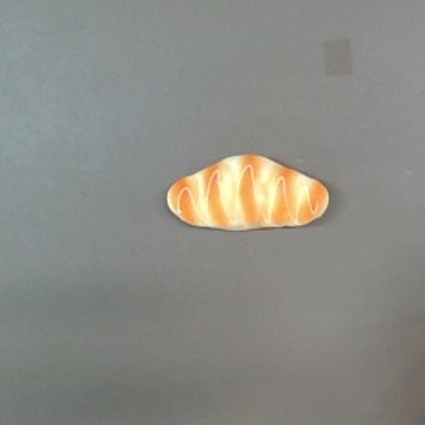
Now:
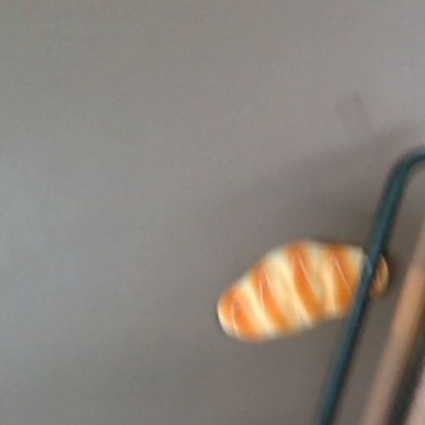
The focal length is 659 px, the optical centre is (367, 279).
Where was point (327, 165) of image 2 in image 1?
[303, 93]
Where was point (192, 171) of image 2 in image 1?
[182, 63]
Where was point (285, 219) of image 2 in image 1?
[252, 130]
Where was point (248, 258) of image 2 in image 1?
[207, 152]
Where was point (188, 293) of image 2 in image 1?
[148, 170]
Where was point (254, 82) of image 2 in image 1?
[260, 0]
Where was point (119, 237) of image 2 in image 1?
[101, 102]
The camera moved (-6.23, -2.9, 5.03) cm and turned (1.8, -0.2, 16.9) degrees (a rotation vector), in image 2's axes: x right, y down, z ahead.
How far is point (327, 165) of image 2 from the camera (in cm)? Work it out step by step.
In image 1: (303, 93)
Lens distortion: small
With the camera's turn undone = (303, 93) rotated by (-1.8, 0.2, -16.9) degrees = (258, 141)
Shift in x = 258 - 327 = -69 px
Pixels from centre = 258 - 367 = -109 px
Depth = (focal length · move right - pixels from centre · move ahead) / shift = (659 · (-6.23) - (-109) · 5.03) / (-69) = (-4105.57 - (-548.27)) / (-69) = -3557.3 / (-69) = 51.6 cm
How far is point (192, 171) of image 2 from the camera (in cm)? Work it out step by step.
In image 1: (182, 63)
Lens distortion: small
With the camera's turn undone = (182, 63) rotated by (-1.8, 0.2, -16.9) degrees = (135, 148)
Shift in x = 135 - 192 = -57 px
Pixels from centre = 135 - 367 = -232 px
Depth = (focal length · move right - pixels from centre · move ahead) / shift = (659 · (-6.23) - (-232) · 5.03) / (-57) = (-4105.57 - (-1166.96)) / (-57) = -2938.61 / (-57) = 51.6 cm
